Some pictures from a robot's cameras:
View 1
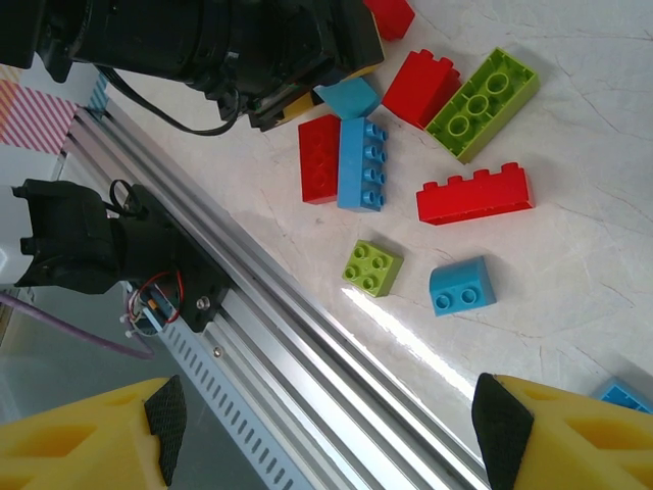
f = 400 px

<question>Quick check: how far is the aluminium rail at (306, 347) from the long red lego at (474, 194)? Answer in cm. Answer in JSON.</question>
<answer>{"result_cm": 18.4}</answer>
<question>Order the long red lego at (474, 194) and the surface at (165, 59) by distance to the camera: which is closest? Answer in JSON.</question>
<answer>{"result": "surface at (165, 59)"}</answer>
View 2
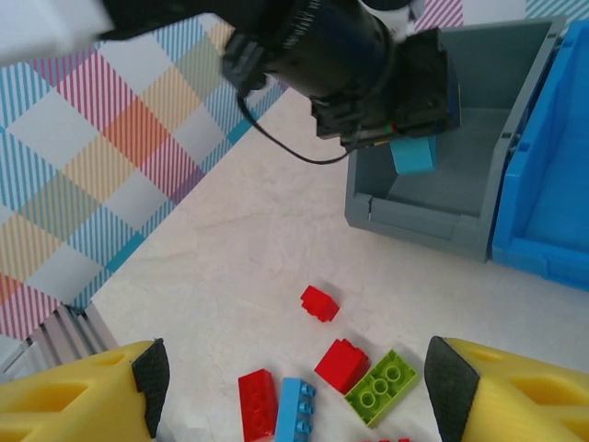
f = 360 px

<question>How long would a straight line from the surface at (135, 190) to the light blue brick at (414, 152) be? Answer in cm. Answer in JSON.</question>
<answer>{"result_cm": 52.9}</answer>
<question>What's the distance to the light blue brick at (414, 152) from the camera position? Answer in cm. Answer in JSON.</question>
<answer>{"result_cm": 29.5}</answer>
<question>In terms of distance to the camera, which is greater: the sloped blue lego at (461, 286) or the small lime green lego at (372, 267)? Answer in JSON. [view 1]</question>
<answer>{"result": "small lime green lego"}</answer>
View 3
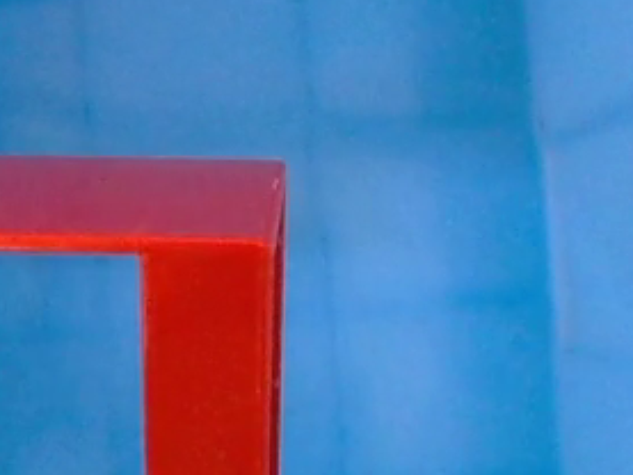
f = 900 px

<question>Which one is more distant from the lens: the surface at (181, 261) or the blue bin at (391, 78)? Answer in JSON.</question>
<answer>{"result": "blue bin at (391, 78)"}</answer>
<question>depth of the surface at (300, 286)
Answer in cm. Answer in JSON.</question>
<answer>{"result_cm": 16.8}</answer>
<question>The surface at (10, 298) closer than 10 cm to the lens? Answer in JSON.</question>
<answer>{"result": false}</answer>
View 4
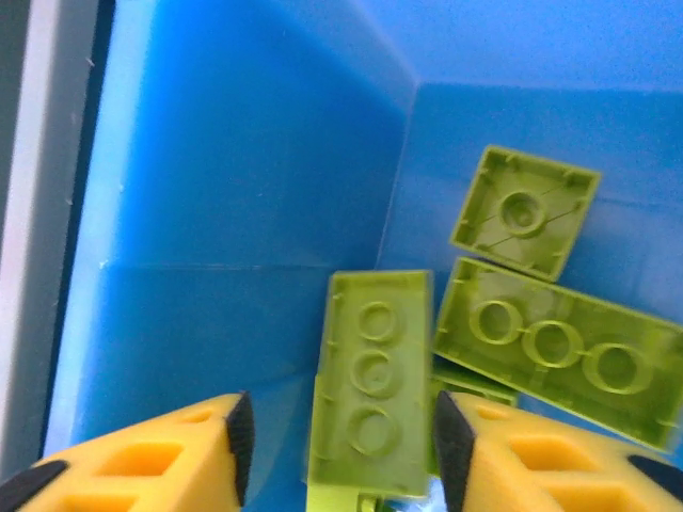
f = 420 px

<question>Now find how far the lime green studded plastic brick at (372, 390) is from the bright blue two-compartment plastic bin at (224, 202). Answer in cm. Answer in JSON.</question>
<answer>{"result_cm": 6.9}</answer>
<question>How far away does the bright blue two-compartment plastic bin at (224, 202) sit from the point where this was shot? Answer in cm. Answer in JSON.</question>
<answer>{"result_cm": 9.5}</answer>
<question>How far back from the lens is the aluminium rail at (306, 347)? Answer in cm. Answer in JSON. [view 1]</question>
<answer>{"result_cm": 33.5}</answer>
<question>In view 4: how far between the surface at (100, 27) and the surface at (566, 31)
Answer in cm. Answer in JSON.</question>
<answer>{"result_cm": 10.8}</answer>
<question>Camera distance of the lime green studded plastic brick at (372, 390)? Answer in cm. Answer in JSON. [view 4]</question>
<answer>{"result_cm": 12.3}</answer>
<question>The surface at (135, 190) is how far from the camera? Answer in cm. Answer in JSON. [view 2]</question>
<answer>{"result_cm": 65.9}</answer>
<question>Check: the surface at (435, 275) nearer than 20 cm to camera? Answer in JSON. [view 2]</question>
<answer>{"result": false}</answer>
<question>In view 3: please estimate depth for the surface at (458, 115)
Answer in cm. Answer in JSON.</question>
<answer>{"result_cm": 17.2}</answer>
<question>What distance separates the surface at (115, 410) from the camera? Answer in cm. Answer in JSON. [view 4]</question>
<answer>{"result_cm": 8.2}</answer>
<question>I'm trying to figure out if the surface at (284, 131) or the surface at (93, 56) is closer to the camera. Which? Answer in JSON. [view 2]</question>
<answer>{"result": "surface at (93, 56)"}</answer>
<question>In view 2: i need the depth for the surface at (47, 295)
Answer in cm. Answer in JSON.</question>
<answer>{"result_cm": 61.3}</answer>
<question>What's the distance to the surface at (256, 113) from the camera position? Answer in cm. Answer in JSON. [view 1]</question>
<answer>{"result_cm": 26.6}</answer>
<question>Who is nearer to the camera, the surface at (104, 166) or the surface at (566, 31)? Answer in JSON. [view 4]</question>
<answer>{"result": "surface at (104, 166)"}</answer>
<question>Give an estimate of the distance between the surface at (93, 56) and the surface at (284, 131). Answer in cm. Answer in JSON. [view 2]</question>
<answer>{"result_cm": 32.0}</answer>
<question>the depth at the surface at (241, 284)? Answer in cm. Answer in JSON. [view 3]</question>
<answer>{"result_cm": 6.3}</answer>
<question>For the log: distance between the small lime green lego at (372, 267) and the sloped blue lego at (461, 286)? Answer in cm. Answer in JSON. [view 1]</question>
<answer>{"result_cm": 6.4}</answer>
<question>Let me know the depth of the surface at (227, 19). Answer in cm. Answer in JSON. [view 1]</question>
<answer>{"result_cm": 20.1}</answer>
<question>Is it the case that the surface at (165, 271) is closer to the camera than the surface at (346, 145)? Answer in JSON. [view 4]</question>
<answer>{"result": true}</answer>
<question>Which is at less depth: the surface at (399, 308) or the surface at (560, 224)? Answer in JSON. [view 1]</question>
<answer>{"result": "surface at (560, 224)"}</answer>
